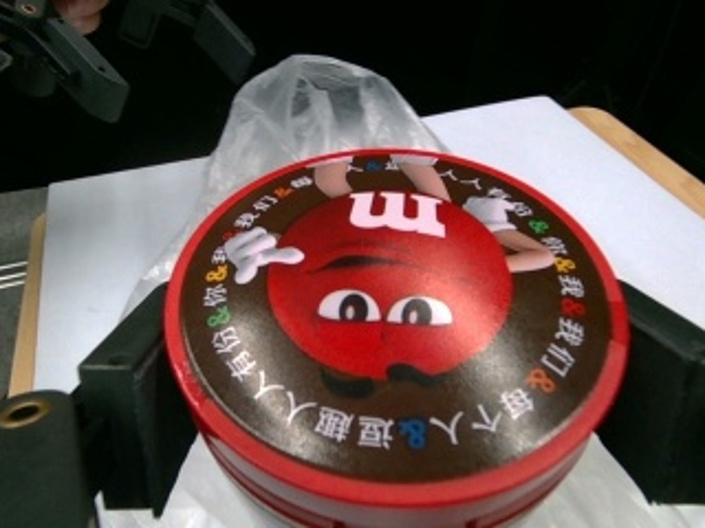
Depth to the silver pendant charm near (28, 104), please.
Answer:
silver pendant charm not visible
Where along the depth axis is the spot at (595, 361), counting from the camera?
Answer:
6.6 cm
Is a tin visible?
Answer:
yes
